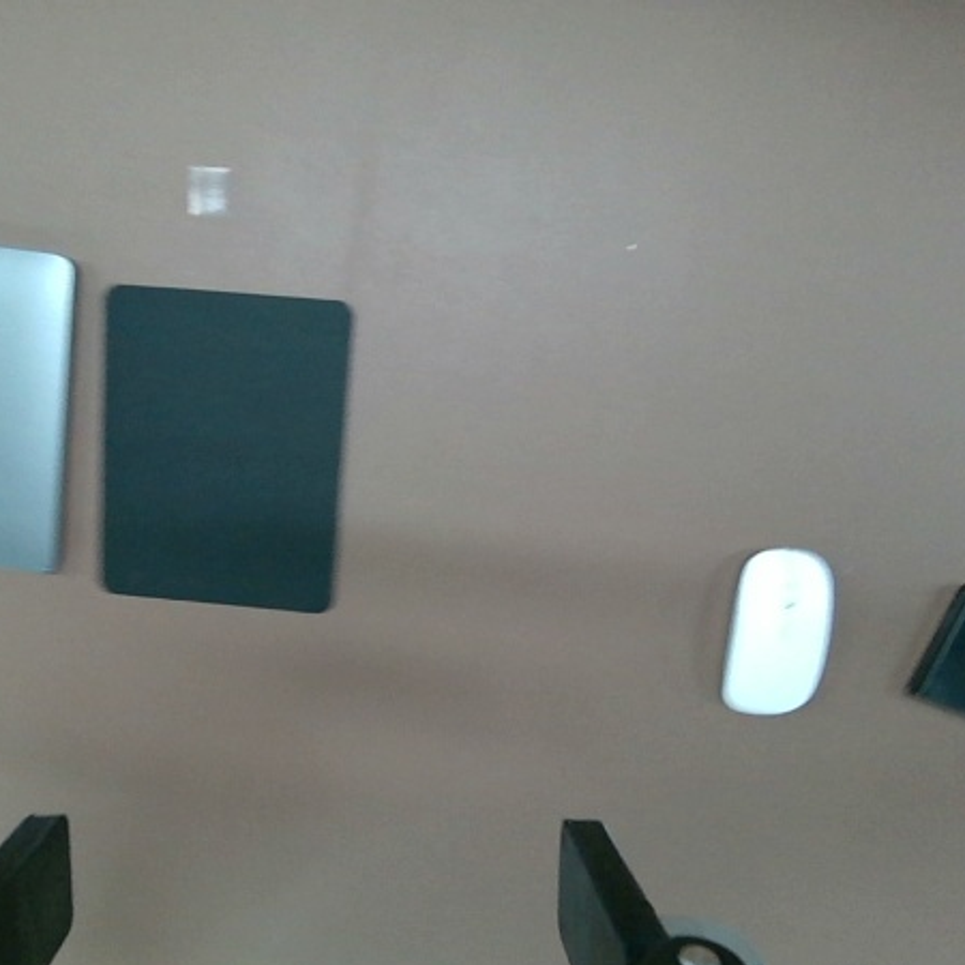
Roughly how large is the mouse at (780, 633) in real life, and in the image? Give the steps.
Physical span ≈ 11.4 cm
Endpoints: (767, 714), (794, 549)
Apparent span = √((794 − 767)² + (714 − 549)²) = 167 px
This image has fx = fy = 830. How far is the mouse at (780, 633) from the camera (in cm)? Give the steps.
Depth = focal length × physical span ÷ apparent span = 830 × 11.4 ÷ 167 = 56.7 cm
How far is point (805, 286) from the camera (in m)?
0.512
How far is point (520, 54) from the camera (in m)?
0.495
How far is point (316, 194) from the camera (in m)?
0.517
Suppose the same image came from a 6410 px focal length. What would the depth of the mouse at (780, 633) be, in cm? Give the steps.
Depth = focal length × physical span ÷ apparent span = 6410 × 11.4 ÷ 167 = 437.6 cm
